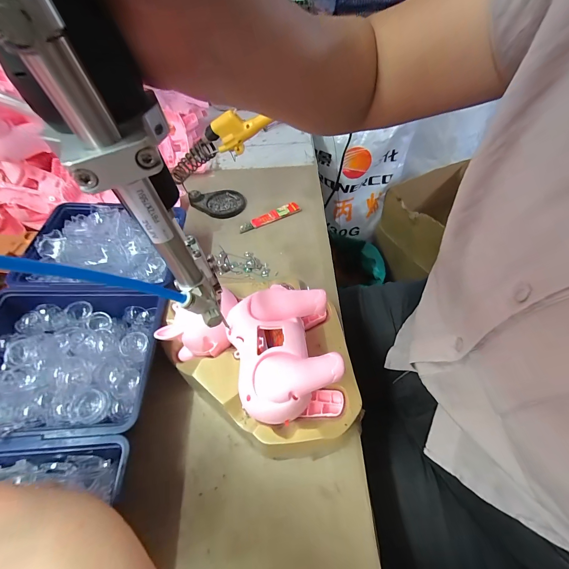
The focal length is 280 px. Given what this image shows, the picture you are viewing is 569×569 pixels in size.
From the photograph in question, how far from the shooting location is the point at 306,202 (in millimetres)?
466

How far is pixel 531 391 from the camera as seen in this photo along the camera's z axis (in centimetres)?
15.3

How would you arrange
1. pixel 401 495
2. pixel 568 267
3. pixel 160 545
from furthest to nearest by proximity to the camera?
pixel 401 495
pixel 160 545
pixel 568 267

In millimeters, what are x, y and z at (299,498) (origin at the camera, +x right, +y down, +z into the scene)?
(12, 179, 233)

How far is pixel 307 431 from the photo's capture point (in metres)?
0.22

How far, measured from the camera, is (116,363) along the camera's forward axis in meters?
0.26

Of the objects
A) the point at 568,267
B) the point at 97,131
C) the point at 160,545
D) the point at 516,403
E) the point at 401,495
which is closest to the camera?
the point at 97,131

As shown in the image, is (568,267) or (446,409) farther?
(446,409)

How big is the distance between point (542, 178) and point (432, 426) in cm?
22.8

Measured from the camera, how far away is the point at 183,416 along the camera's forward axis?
0.28m

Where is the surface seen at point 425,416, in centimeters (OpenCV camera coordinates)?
(14.1, 13.2, 27.9)

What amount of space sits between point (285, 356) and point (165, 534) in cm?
16.9

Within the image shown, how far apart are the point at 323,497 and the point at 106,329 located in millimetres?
262

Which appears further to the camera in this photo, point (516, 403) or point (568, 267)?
point (516, 403)

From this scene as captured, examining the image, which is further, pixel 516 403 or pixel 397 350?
pixel 397 350

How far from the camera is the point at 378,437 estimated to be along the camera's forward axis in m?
0.33

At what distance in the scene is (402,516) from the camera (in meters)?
0.27

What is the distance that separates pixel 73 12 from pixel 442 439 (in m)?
0.37

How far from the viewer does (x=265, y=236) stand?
431 millimetres

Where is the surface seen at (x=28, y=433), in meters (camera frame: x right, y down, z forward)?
(-0.196, 0.114, 0.212)

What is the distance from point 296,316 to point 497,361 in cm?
14.5

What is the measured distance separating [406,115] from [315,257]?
19.2 cm

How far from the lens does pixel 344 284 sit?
81.3 cm
